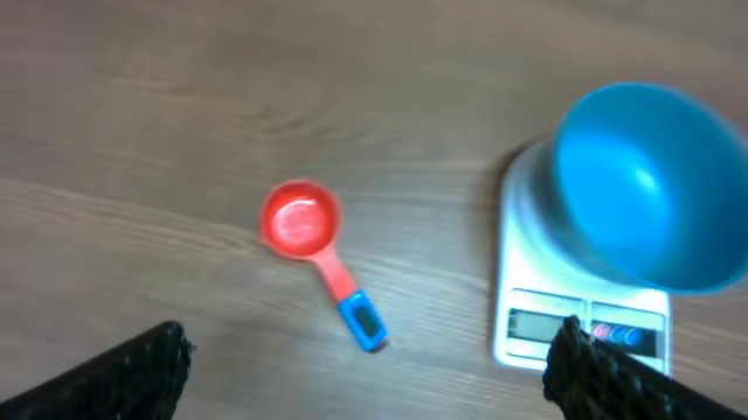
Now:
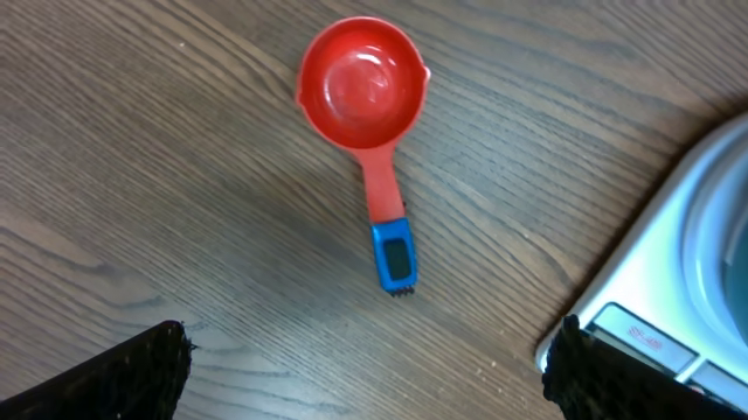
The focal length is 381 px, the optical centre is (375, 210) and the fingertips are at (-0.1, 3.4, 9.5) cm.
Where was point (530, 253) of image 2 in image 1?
[451, 285]
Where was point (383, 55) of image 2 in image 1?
[306, 199]
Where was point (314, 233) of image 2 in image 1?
[301, 331]
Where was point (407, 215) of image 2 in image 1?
[361, 289]
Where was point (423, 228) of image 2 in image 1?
[375, 296]
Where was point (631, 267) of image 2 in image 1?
[511, 262]
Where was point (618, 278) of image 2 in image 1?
[505, 271]
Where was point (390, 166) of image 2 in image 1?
[335, 258]
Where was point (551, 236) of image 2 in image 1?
[457, 268]
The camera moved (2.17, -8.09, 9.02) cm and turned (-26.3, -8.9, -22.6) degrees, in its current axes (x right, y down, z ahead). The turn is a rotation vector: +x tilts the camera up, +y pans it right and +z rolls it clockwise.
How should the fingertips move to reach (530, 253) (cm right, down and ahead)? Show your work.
Same point in image 1: (451, 285)
Lens distortion: small
Corrected for the turn = (451, 285) rotated by (26.3, 8.9, 22.6) degrees = (513, 148)
Parallax in y = 148 - 253 = -105 px
Pixels from centre = 148 - 210 = -62 px
Depth = (focal length * move down - pixels from centre * move ahead) / parallax = (381 * (-8.09) - (-62) * 9.02) / (-105) = (-3082.29 - (-559.24)) / (-105) = -2523.05 / (-105) = 24.0 cm
Right of the camera = (x - centre x) * depth / focal length = (530 - 375) * 24.0 / 381 = 9.8 cm
Down from the camera = (y - centre y) * depth / focal length = (253 - 210) * 24.0 / 381 = 2.7 cm
Offset = (right, down, depth) - fingertips = (9.8, 2.7, 24.0) - (-0.1, 3.4, 9.5) = (9.9, -0.7, 14.5) cm
Between the fingers? no
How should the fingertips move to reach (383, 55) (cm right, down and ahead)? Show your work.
Same point in image 1: (306, 199)
Lens distortion: small
Corrected for the turn = (306, 199) rotated by (26.3, 8.9, 22.6) degrees = (408, -4)
Parallax in y = -4 - 55 = -59 px
Pixels from centre = -4 - 210 = -214 px
Depth = (focal length * move down - pixels from centre * move ahead) / parallax = (381 * (-8.09) - (-214) * 9.02) / (-59) = (-3082.29 - (-1930.28)) / (-59) = -1152.01 / (-59) = 19.5 cm
Right of the camera = (x - centre x) * depth / focal length = (383 - 375) * 19.5 / 381 = 0.4 cm
Down from the camera = (y - centre y) * depth / focal length = (55 - 210) * 19.5 / 381 = -7.9 cm
Offset = (right, down, depth) - fingertips = (0.4, -7.9, 19.5) - (-0.1, 3.4, 9.5) = (0.5, -11.3, 10.0) cm
Between the fingers? no
